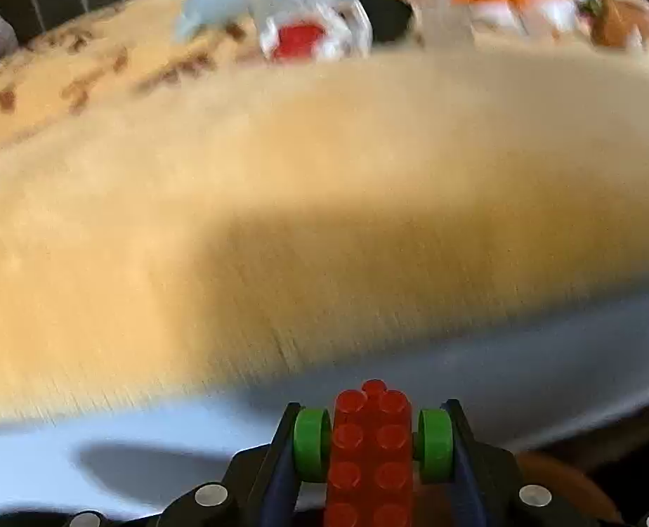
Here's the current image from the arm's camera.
What distance separates the spot at (328, 343) from the camera?
Answer: 0.14 m
What's the depth to the yellow flowered blanket at (303, 193)?
Answer: 0.14 m
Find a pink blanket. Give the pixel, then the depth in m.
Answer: I don't see the pink blanket anywhere in the frame.
